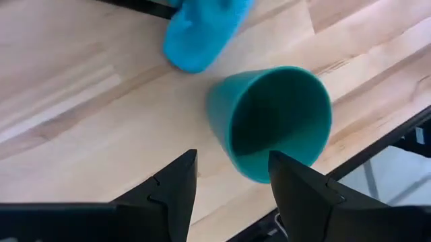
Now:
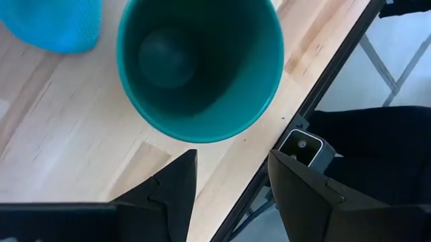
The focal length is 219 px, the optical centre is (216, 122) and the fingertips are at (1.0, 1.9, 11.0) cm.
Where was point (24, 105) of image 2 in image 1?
[130, 87]
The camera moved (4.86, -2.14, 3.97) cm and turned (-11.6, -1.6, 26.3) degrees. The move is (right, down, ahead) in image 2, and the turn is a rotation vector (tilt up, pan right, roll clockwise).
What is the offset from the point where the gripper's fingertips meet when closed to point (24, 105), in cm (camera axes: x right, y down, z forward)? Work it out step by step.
Same point in image 1: (130, 87)
Lens distortion: small
With the camera's turn undone = (130, 87) rotated by (11.6, 1.6, -26.3) degrees = (117, 84)
Parallax in x = 117 - 24 = 93 px
Pixels from centre = 117 - 216 = -99 px
Depth = (focal length × move right - pixels from centre × move ahead) / parallax = (219 × 4.86 - (-99) × 3.97) / 93 = (1064.34 - (-393.03)) / 93 = 1457.37 / 93 = 15.7 cm
Right of the camera ≈ -14.0 cm
Down from the camera ≈ -1.2 cm
From the fingertips = (right, down, depth) - fingertips = (-14.0, -1.2, 15.7) - (1.0, 1.9, 11.0) = (-15.0, -3.1, 4.7) cm
Would the fingertips close on that exact spot? no
